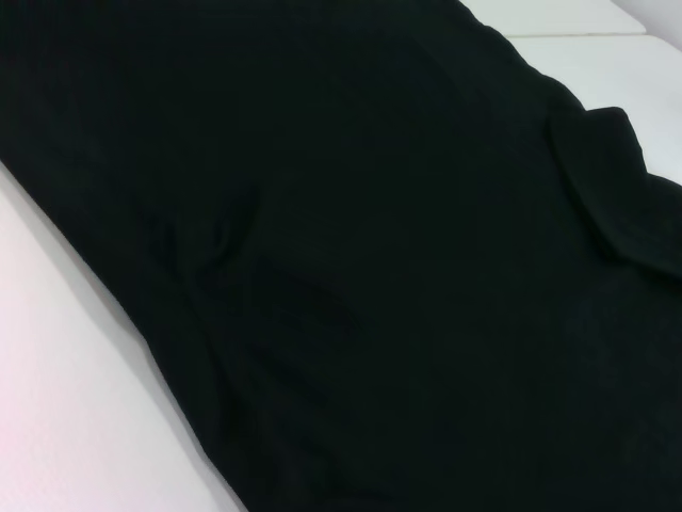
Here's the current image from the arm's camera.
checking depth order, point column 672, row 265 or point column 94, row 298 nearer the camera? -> Point column 94, row 298
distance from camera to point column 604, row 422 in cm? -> Around 31.4 cm
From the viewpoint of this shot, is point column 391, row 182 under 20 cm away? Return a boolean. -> False
